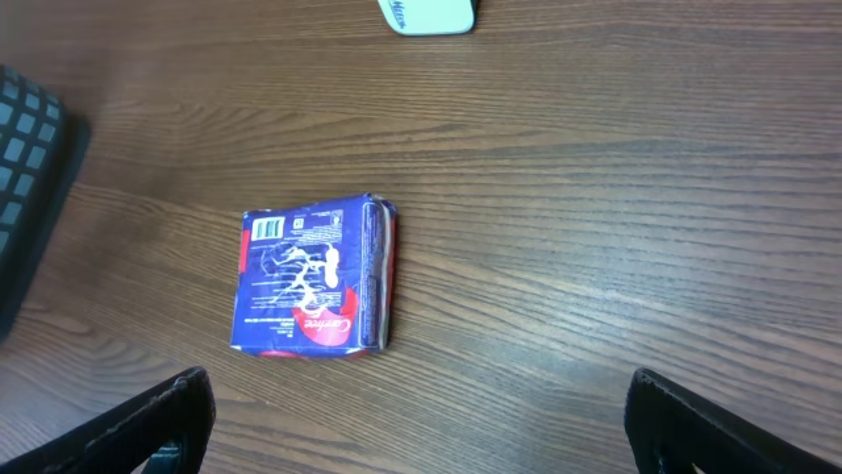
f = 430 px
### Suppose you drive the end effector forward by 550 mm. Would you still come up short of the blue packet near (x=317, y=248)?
no

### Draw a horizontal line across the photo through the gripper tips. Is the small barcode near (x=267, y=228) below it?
no

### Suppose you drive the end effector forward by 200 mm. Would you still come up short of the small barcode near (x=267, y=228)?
yes

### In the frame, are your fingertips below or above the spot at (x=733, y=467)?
above

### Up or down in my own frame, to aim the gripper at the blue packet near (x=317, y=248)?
down

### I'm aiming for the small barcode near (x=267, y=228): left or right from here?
left

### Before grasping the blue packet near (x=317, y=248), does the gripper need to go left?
yes

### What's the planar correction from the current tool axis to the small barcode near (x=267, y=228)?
126 mm to the left, 71 mm down

